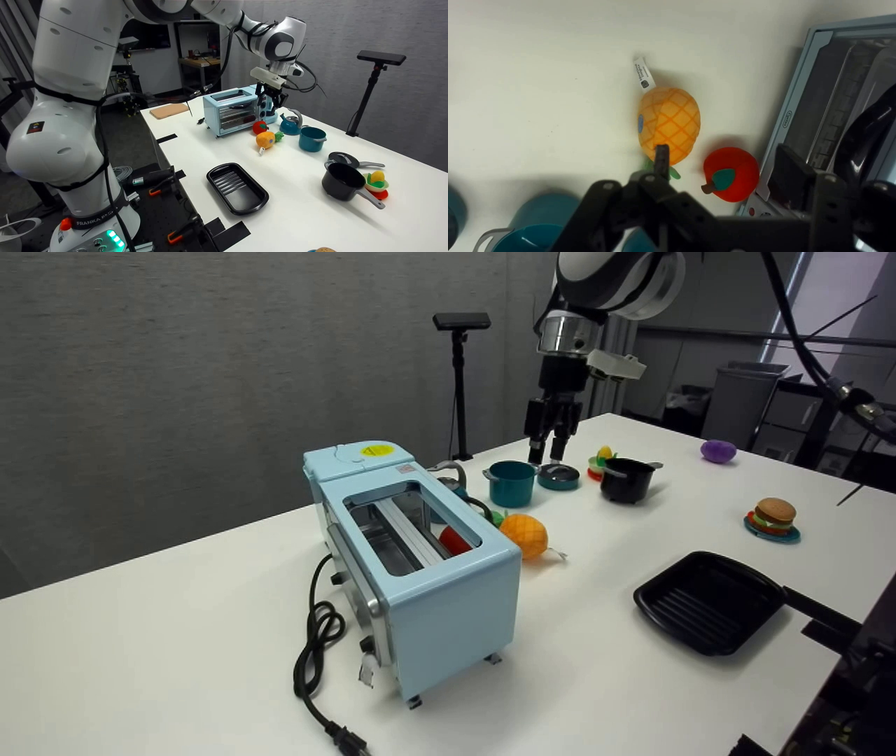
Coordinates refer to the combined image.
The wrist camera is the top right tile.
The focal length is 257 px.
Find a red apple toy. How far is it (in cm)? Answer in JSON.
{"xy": [729, 172], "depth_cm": 32.8}
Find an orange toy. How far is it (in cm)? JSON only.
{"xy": [672, 118], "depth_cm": 26.0}
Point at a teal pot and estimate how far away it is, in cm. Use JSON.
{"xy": [544, 211], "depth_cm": 31.8}
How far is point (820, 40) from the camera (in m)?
0.342
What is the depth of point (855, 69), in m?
0.320
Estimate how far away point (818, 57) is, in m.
0.345
